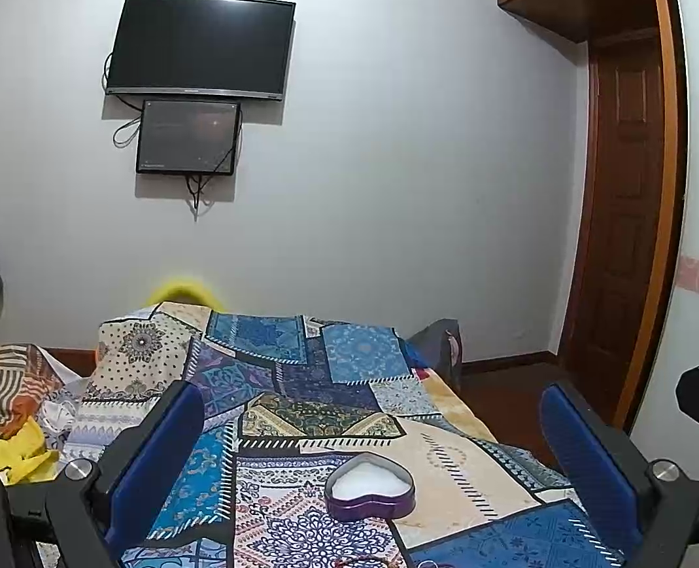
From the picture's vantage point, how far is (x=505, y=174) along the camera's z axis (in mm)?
1883

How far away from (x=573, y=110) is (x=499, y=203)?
2.709 feet

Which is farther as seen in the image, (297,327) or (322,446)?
(297,327)

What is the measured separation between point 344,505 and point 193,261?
1.36 m

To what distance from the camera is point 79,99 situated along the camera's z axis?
1.23 metres

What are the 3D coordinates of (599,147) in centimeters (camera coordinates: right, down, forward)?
(139.4, -75.9, 184.6)

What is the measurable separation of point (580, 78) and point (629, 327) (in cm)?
147.4

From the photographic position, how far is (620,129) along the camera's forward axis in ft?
5.50

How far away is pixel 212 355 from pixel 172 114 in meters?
1.01

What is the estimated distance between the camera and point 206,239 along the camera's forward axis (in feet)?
5.05

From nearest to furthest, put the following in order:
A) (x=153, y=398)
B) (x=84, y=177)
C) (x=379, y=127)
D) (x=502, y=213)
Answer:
(x=153, y=398)
(x=84, y=177)
(x=379, y=127)
(x=502, y=213)

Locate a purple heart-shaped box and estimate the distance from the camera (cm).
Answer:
(369, 488), 42.2 cm

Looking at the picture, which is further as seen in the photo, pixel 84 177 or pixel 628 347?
pixel 628 347

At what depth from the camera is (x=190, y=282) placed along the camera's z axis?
155.9 centimetres

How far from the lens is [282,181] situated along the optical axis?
157.5 centimetres

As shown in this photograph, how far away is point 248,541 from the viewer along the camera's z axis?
1.090 feet

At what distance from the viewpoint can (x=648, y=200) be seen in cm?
154.0

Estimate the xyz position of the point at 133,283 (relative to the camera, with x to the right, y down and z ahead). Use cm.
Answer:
(-88.9, 0.5, 148.3)
